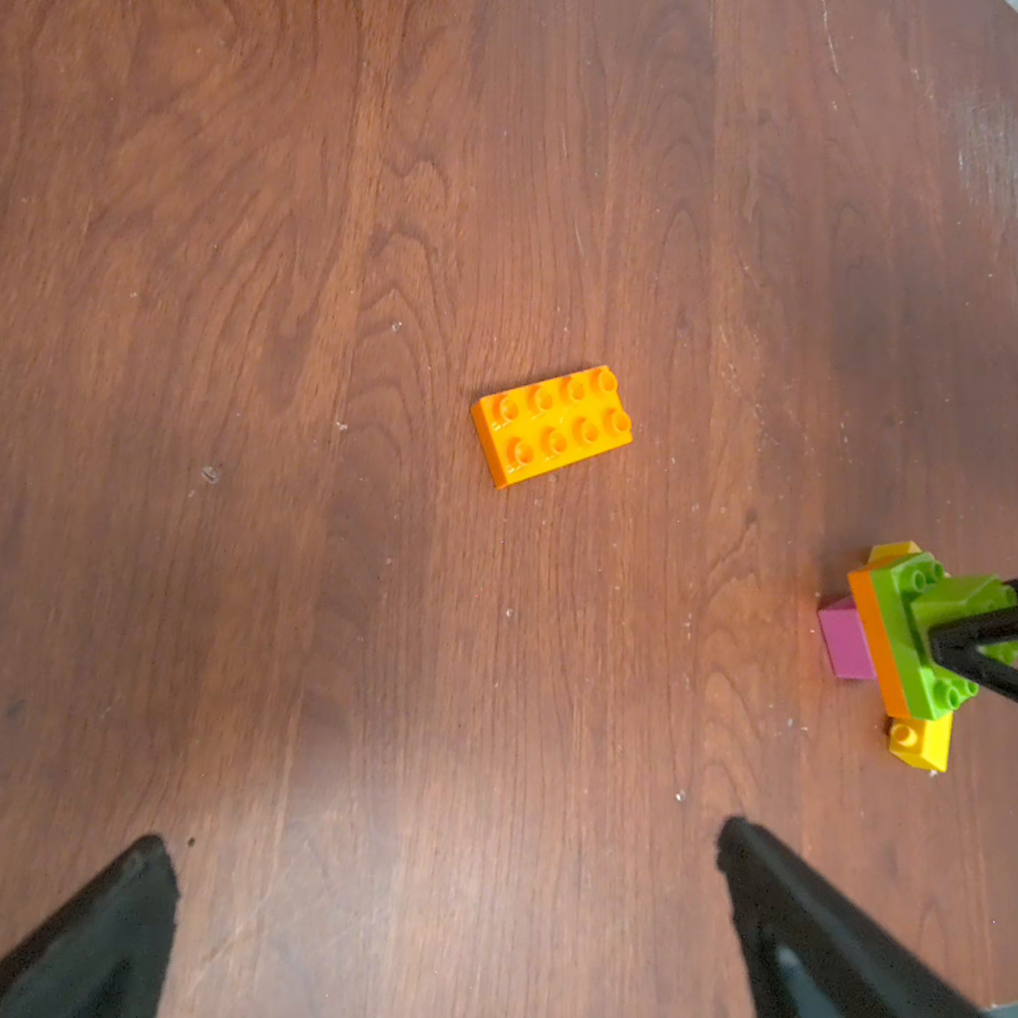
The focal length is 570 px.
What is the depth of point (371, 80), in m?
0.228
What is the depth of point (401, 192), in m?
0.226
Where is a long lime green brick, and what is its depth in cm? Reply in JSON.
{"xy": [923, 599], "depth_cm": 25.8}
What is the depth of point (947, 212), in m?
0.400
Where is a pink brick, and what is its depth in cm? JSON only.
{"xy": [838, 617], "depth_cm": 27.8}
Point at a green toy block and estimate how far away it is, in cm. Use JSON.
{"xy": [935, 690], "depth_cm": 26.5}
